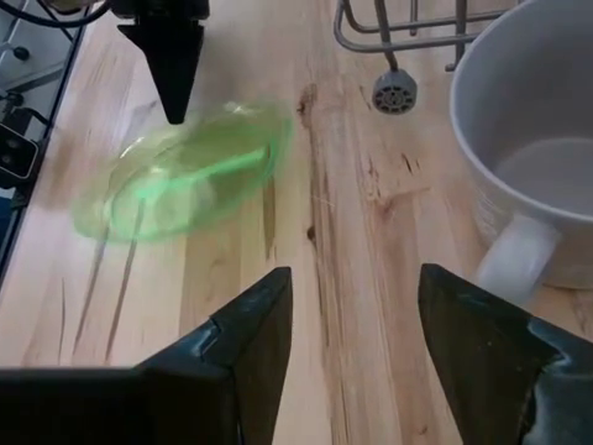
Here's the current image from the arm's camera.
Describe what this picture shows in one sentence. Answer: A robot gripper's dark fingers point over a wooden tabletop with a light-coloured mug on the right, part of a wire rack at the top, and a blurry translucent green object near another dark gripper on the left.
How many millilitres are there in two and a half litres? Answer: There are 2,500 millilitres in two and a half litres.
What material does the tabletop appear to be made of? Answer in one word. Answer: Wood
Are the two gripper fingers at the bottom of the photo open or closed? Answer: The two gripper fingers are open, with a gap between them.
Tell me whether the mug near [575, 136] sits left of the fingers. Answer: no
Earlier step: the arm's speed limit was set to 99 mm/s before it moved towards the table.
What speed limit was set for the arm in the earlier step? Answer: The arm's speed limit was set to 99 mm/s.
